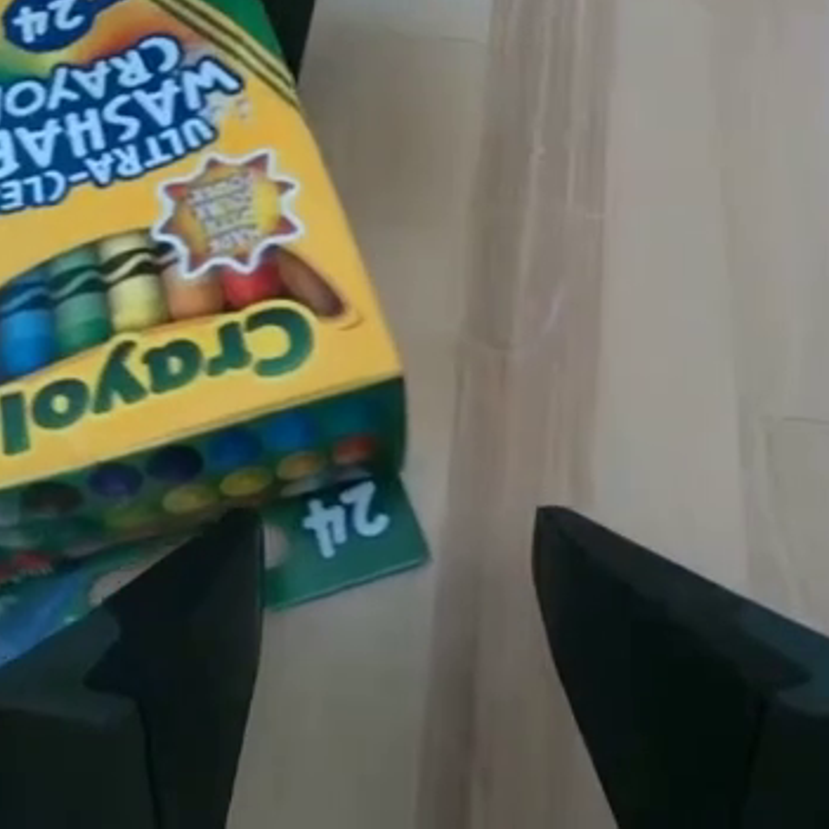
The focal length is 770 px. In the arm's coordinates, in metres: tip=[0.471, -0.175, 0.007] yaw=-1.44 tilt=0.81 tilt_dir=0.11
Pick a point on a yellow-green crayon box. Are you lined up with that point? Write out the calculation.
Yellow-green crayon box: at (126, 371)
Where the gripper would land if lowered vertically: (400, 554)
Offset right in the picture ≈ -0.038 m
Offset up in the picture ≈ 0.017 m
Picture right, in the arm's axes = (cos(yaw), sin(yaw)) = (cos(-1.44), sin(-1.44)) = (0.130, -0.991)
Picture up, in the arm's axes = (-sin(yaw), cos(yaw)) = (0.991, 0.130)
Move = offset right * picture right + offset up * picture up = -0.038 * (0.130, -0.991) + 0.017 * (0.991, 0.130) = (0.012, 0.040) m
Target = tip + move = (0.471, -0.175) + (0.012, 0.040) = (0.483, -0.135) m
Distance to move = sqrt(0.012^2 + 0.040^2) = 0.042 m
Lined up (within 0.02 m)? 0.042 >= 0.02, so no
